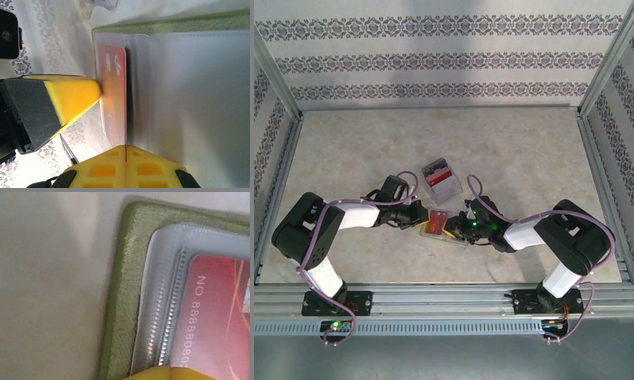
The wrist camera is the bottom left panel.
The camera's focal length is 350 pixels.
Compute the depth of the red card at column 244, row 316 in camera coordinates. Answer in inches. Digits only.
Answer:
4.0
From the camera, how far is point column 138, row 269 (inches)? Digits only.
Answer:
3.2
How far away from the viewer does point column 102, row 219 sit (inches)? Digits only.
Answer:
3.0
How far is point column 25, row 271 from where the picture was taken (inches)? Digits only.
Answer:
2.8
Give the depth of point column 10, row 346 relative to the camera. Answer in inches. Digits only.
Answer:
2.9
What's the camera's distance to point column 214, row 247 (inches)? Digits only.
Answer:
3.6
